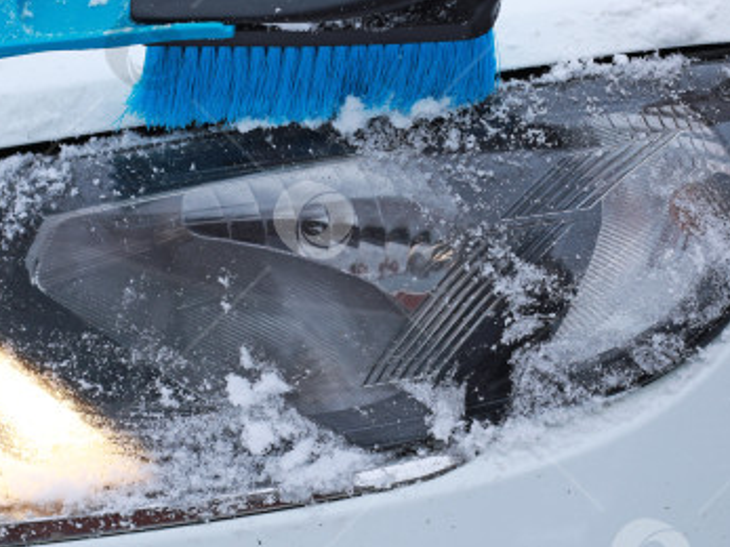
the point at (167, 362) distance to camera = 37.6 inches
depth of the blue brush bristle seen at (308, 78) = 39.5 inches
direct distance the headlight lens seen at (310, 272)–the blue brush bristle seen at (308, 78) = 4.1 inches
